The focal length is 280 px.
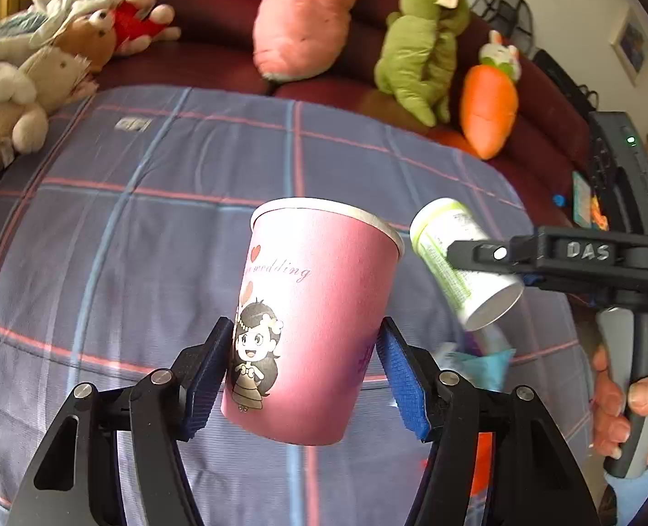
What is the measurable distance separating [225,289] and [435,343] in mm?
195

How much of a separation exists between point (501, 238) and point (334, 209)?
422 mm

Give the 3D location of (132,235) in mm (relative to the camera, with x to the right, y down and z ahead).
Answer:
(-161, -23, 196)

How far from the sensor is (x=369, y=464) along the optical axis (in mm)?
168

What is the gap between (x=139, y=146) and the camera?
247mm

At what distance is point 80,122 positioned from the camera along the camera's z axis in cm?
23.0

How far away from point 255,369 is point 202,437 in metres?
0.114

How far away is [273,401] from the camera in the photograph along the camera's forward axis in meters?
0.082

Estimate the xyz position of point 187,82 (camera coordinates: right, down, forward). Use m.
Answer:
(-0.267, -0.362, 0.426)

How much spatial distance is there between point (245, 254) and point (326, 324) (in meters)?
0.157

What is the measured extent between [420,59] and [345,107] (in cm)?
27.4

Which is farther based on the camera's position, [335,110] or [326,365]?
[335,110]

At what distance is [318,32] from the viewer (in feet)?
1.760

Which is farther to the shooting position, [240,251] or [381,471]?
[240,251]

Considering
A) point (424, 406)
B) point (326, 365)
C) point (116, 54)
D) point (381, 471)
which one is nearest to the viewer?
point (424, 406)

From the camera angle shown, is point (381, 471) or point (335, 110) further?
point (335, 110)

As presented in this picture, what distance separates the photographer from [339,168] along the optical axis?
333 millimetres

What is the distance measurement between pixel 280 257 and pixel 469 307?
0.119 meters

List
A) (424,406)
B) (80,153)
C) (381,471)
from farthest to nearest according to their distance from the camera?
1. (80,153)
2. (381,471)
3. (424,406)

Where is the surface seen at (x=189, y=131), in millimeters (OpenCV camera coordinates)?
(-162, -161, 285)

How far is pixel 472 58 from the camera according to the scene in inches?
26.90

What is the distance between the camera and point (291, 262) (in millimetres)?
91

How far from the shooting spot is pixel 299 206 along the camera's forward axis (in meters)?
0.095
